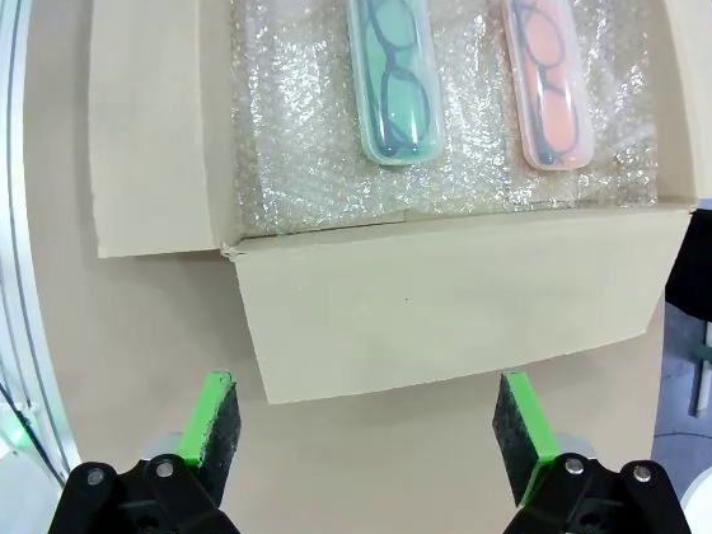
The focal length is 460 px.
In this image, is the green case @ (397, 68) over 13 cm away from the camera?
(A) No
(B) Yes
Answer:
B
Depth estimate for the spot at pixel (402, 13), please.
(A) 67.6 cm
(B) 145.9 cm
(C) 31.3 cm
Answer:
C
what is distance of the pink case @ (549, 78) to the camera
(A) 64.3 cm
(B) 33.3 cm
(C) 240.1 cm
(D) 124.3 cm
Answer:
B
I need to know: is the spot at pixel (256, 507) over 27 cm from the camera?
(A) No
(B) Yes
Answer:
B
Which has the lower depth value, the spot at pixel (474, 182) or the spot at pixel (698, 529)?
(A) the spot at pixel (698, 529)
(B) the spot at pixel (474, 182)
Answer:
B
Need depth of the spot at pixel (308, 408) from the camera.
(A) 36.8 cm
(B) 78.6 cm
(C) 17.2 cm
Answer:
A
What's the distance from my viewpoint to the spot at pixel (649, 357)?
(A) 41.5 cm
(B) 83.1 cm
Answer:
A
